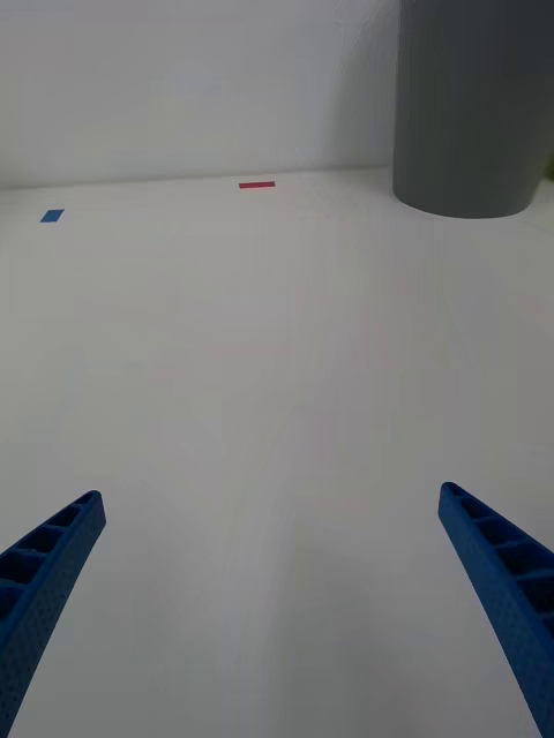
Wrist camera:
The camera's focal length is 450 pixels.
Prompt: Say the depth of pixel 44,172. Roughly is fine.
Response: 57 cm

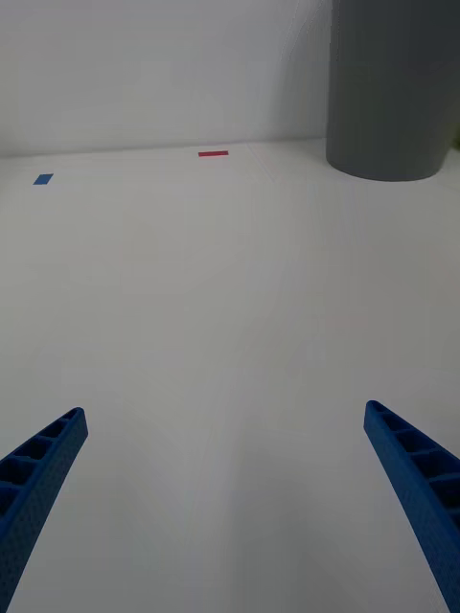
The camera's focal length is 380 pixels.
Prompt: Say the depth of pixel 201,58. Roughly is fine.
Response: 52 cm

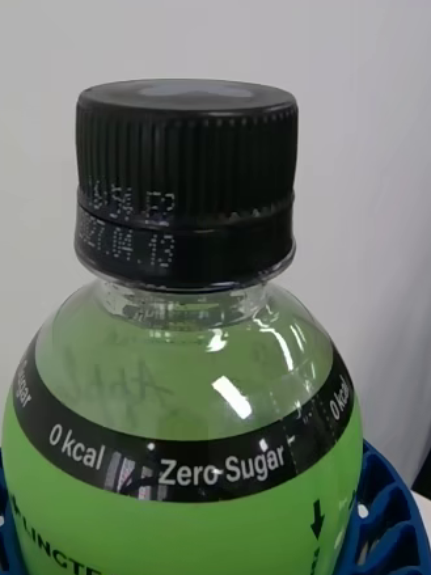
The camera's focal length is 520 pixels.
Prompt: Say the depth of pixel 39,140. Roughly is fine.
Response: 20 cm

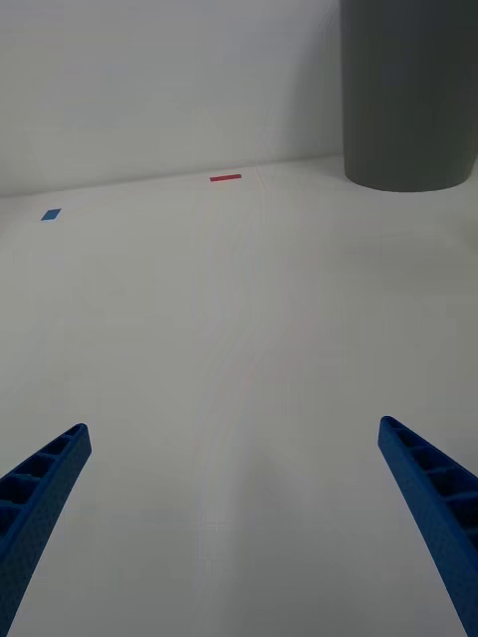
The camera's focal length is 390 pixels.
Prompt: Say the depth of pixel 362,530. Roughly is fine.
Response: 16 cm

